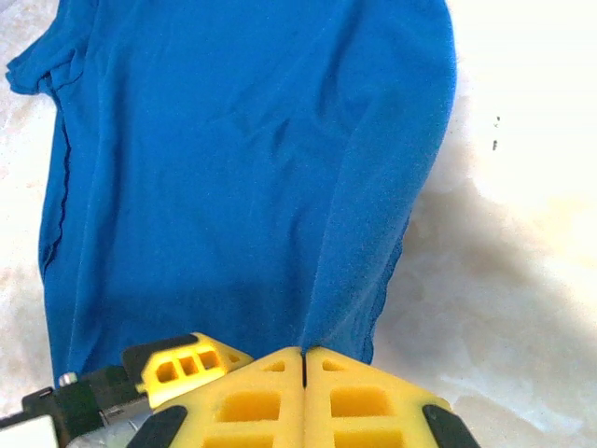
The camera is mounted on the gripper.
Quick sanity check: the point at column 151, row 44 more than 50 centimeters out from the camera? No
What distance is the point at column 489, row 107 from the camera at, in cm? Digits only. 20.7
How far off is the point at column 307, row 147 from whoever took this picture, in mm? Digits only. 248
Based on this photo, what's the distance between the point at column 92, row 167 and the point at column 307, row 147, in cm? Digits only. 24.9
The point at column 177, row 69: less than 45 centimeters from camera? Yes
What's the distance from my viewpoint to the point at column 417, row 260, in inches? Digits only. 8.0
